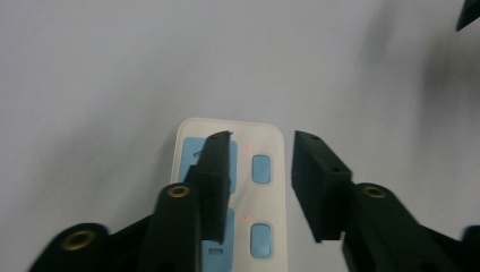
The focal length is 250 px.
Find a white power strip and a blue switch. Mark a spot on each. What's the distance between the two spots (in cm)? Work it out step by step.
White power strip: pixel (253, 251), depth: about 14.0 cm
Blue switch: pixel (260, 235), depth: about 14.3 cm
Difference across the image: about 0.9 cm
Depth difference = 14.3 - 14.0 = 0.3 cm
Distance = sqrt(difference across the image^2 + depth difference^2) = sqrt(0.9^2 + 0.3^2) = 0.9 cm
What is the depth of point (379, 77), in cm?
23.5
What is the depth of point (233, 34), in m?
0.233
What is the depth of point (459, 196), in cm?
20.1
